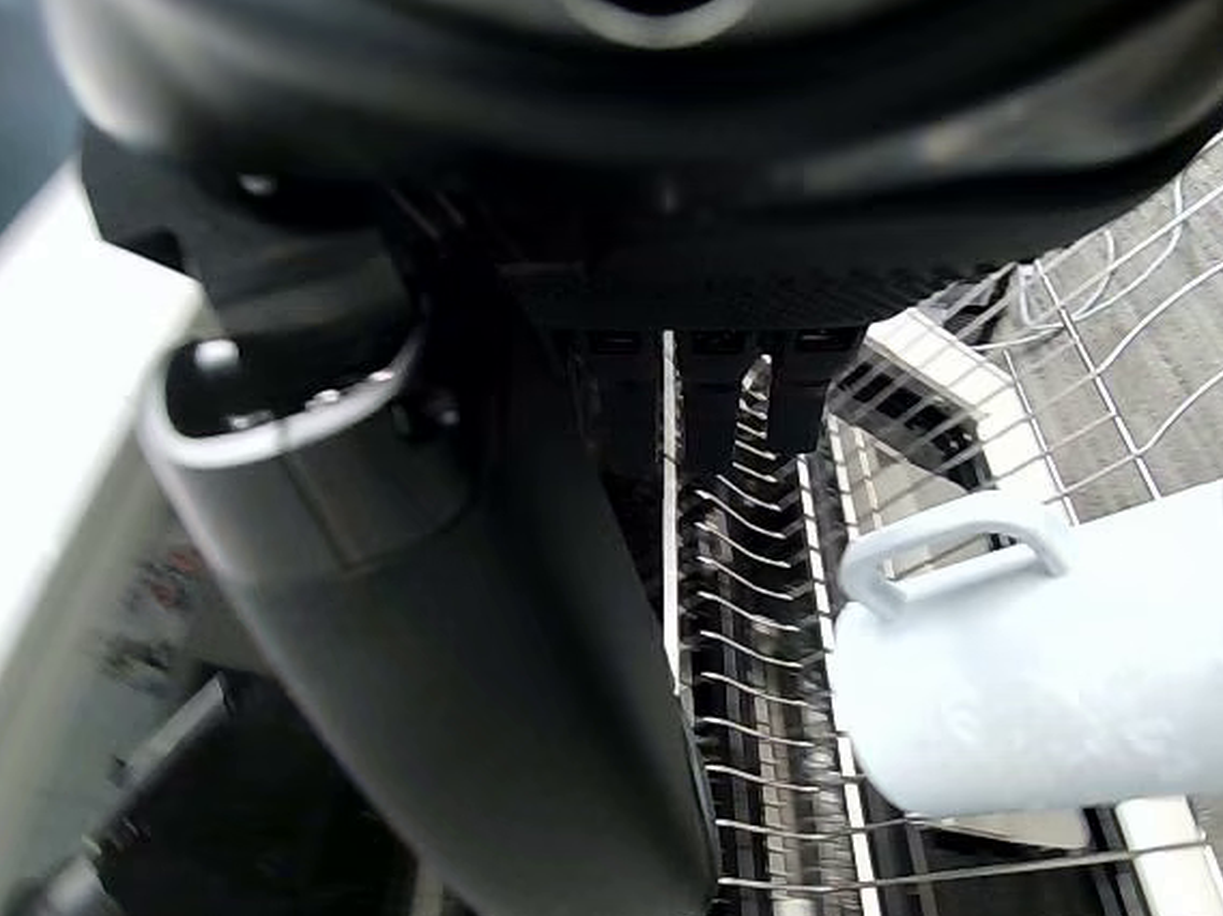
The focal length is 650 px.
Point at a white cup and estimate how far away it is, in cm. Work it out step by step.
Location: (1075, 671)
Edge pixels: (1081, 523), (1100, 804)
Apparent span = sqrt((1100 - 1081)^2 + (804 - 523)^2) = 282 px
Physical span ≈ 7.5 cm
Distance = focal length * physical span / apparent span = 650 * 7.5 / 282 = 17.3 cm
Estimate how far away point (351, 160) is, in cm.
4.6
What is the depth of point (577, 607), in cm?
6.1
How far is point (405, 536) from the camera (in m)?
0.05
